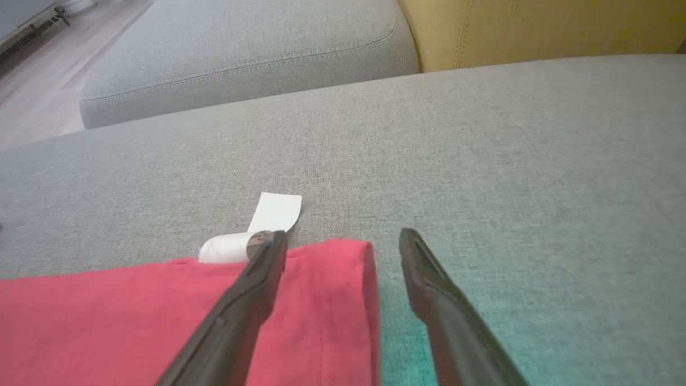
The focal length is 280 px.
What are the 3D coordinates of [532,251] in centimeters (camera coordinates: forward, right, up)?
(12.3, 8.6, -2.6)

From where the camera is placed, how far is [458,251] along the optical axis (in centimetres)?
12.7

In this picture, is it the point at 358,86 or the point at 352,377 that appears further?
the point at 358,86

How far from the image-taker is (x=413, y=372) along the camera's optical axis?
0.097m

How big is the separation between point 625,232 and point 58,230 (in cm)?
32.5

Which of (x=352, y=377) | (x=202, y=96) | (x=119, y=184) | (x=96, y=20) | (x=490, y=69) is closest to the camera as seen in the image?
(x=352, y=377)

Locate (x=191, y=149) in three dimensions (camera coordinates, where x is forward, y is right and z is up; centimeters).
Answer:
(21.3, -11.6, 3.3)

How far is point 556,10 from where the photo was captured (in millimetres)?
301

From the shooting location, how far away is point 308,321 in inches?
3.90

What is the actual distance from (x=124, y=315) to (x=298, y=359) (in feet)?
0.281

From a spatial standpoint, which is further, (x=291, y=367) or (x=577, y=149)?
(x=577, y=149)

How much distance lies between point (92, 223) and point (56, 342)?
0.263ft

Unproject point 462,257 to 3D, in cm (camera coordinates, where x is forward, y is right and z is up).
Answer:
(12.5, 5.5, -2.9)

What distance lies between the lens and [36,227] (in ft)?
0.591

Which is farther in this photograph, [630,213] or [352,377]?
[630,213]

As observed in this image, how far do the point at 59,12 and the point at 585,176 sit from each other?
3494 millimetres

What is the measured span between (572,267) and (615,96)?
0.159 m

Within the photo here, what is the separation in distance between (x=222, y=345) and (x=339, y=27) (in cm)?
43.7

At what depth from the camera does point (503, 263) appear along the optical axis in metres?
0.121

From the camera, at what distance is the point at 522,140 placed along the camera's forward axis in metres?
0.171

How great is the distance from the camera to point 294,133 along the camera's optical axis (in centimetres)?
20.7

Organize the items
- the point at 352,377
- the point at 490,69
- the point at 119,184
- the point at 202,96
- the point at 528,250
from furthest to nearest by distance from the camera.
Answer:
the point at 202,96 > the point at 490,69 > the point at 119,184 > the point at 528,250 > the point at 352,377

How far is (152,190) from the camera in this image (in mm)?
184
